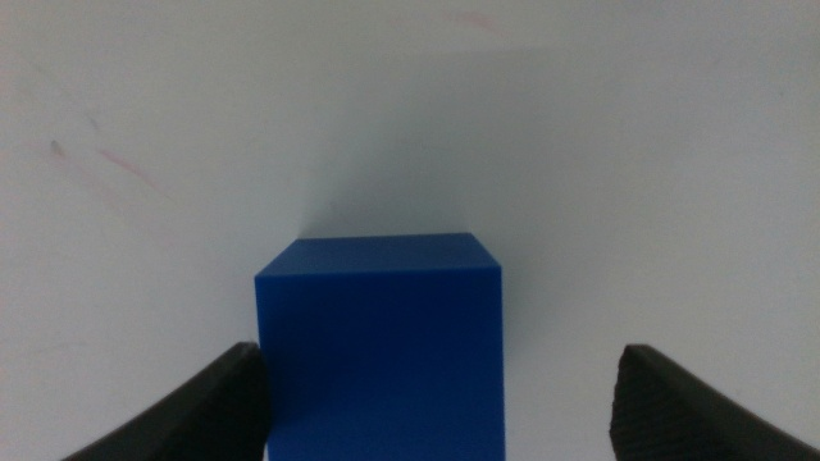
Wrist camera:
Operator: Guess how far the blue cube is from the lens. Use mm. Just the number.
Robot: 121
